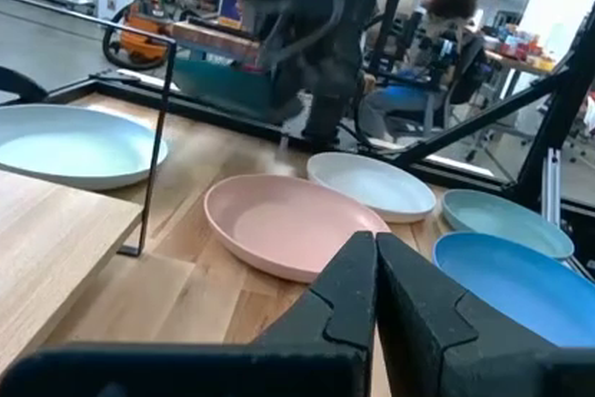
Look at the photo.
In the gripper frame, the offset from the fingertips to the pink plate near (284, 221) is 71 mm left, 176 mm down and 381 mm forward.
